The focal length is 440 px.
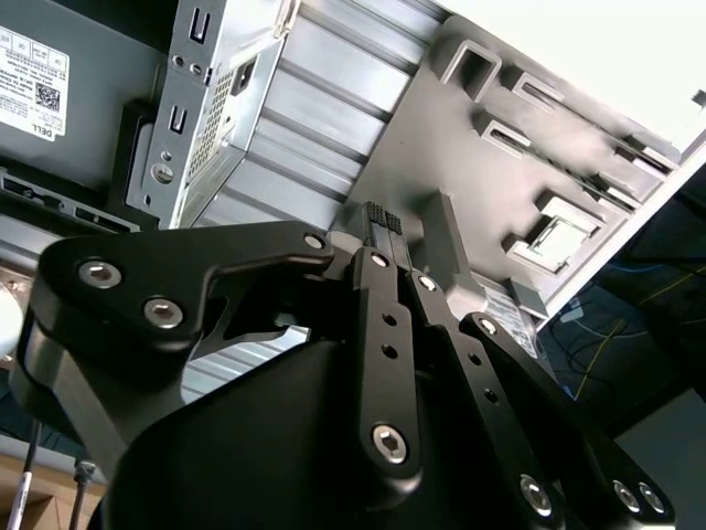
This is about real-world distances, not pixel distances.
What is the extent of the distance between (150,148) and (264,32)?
0.317 ft

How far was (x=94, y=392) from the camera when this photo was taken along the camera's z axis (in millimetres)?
65

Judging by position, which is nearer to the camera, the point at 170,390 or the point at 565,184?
the point at 170,390

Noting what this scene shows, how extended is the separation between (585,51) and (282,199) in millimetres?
257

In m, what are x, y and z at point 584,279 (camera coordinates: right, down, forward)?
(0.221, 0.016, 0.412)

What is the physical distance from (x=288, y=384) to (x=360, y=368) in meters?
0.01

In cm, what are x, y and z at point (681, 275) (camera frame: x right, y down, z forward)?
(101.7, 3.9, 133.2)

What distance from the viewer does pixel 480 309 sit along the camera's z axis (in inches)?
10.16

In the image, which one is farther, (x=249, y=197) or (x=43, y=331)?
(x=249, y=197)

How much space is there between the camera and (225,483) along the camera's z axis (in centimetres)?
5.5

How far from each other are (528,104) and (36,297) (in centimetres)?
33.8

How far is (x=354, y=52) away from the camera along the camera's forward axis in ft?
1.04

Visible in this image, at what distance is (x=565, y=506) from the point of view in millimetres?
67

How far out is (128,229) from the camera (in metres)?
0.21

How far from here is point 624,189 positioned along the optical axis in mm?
352

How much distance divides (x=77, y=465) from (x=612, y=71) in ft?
3.32

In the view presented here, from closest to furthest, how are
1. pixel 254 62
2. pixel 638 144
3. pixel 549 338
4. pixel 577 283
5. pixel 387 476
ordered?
1. pixel 387 476
2. pixel 254 62
3. pixel 638 144
4. pixel 577 283
5. pixel 549 338

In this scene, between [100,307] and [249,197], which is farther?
[249,197]

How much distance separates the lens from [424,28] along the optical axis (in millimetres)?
306

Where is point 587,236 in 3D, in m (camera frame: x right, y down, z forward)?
(0.200, -0.022, 0.368)

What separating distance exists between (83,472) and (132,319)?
3.113 feet

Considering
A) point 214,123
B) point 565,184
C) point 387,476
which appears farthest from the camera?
point 565,184

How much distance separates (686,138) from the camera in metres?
0.34
